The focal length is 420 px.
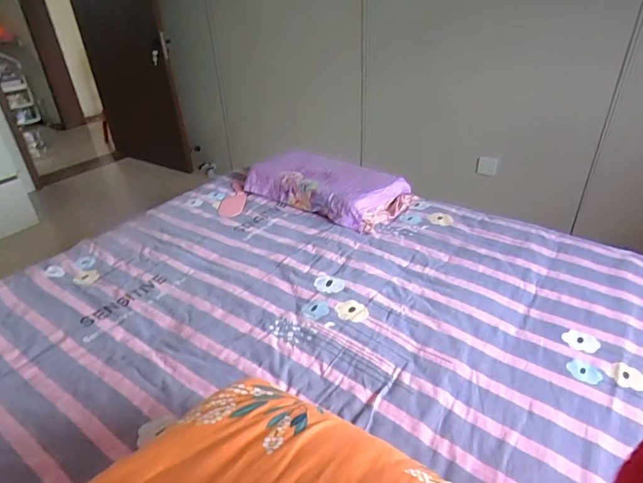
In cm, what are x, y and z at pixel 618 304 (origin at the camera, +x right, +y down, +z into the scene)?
(74.7, 15.8, 105.9)

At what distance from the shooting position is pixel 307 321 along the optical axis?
1077mm

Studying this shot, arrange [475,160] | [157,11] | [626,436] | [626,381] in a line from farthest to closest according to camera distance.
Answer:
[157,11]
[475,160]
[626,381]
[626,436]

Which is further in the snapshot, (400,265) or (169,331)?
(400,265)

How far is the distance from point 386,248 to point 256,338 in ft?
1.682

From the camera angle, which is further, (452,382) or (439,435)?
(452,382)

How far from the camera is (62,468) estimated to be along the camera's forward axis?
78.0cm

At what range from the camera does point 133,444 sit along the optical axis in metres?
0.815

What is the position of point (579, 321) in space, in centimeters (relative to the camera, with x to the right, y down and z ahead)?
(62.6, 19.5, 102.0)

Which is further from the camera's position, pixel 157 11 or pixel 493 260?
pixel 157 11

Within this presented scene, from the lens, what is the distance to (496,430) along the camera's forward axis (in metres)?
0.809

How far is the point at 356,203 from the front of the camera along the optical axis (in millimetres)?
1406

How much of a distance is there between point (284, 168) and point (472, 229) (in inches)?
28.61

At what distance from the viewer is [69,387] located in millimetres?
939

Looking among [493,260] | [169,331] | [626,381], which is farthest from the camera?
[493,260]

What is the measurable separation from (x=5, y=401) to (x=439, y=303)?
103.4cm

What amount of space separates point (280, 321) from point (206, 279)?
0.974 ft

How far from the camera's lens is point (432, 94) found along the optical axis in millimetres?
1251

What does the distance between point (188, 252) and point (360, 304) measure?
60.0 cm

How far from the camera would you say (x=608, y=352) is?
0.939 m

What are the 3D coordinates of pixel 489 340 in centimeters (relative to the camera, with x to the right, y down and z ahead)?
(40.2, 23.6, 100.6)

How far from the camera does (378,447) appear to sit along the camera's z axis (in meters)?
0.593

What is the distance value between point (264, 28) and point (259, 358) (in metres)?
0.769
